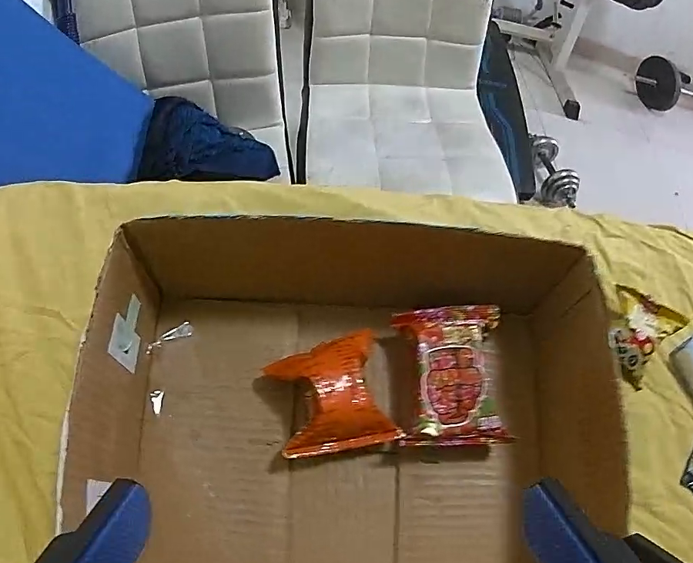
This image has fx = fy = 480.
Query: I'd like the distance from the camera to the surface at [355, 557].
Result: The surface at [355, 557] sits about 29.1 centimetres away.
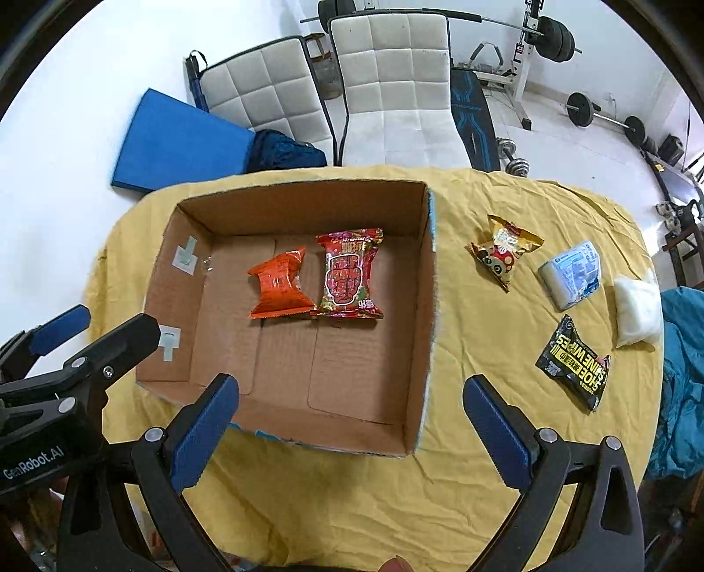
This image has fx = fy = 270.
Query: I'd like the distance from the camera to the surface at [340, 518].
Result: The surface at [340, 518] sits about 26.1 centimetres away.
